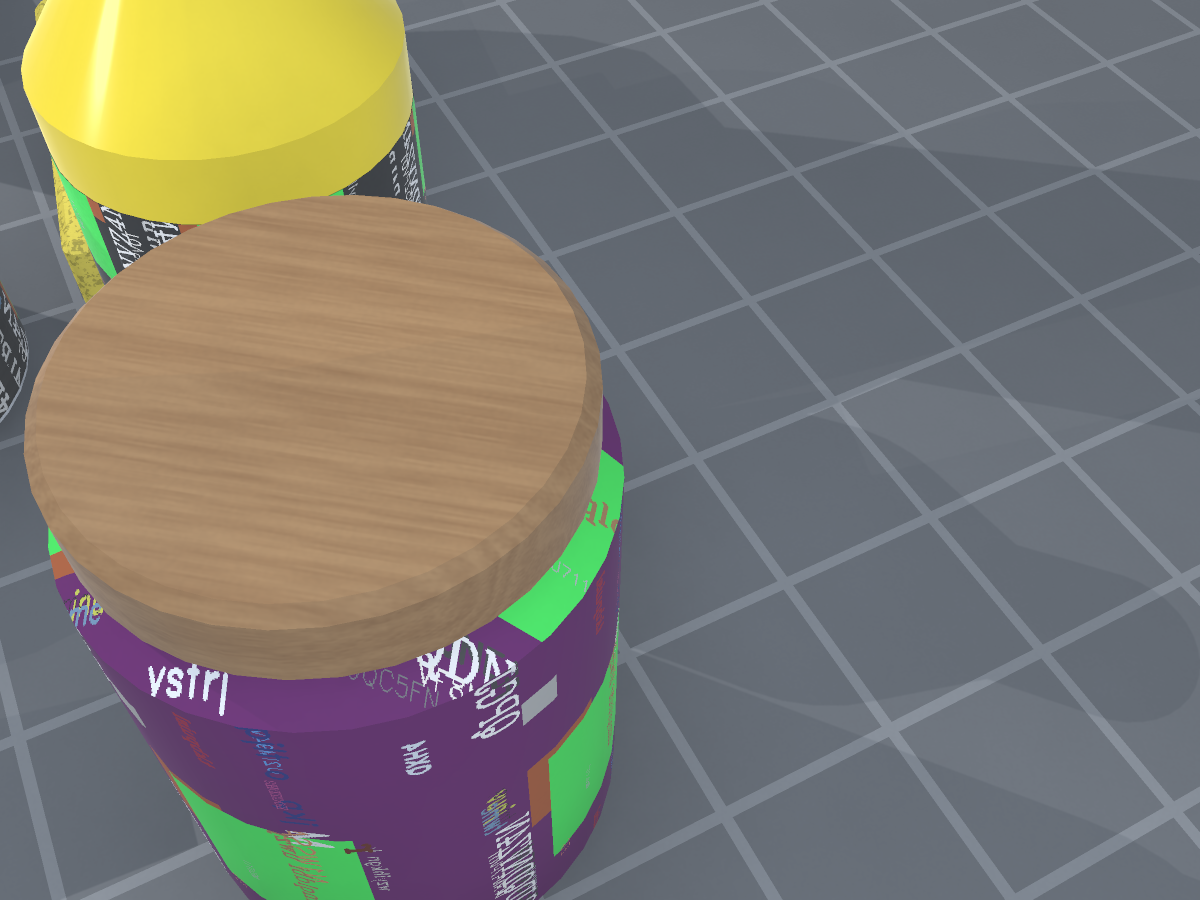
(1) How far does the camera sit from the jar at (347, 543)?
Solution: 5.4 inches.
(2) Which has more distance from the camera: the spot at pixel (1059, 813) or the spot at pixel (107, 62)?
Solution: The spot at pixel (1059, 813).
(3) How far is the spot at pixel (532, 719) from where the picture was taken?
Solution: 6.5 inches.
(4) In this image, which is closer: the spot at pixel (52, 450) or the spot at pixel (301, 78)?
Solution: The spot at pixel (52, 450).
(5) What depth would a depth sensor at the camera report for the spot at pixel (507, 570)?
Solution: 5.6 inches.
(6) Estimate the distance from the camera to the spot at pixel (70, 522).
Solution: 5.5 inches.
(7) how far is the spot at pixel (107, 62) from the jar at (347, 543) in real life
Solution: 4.2 inches.
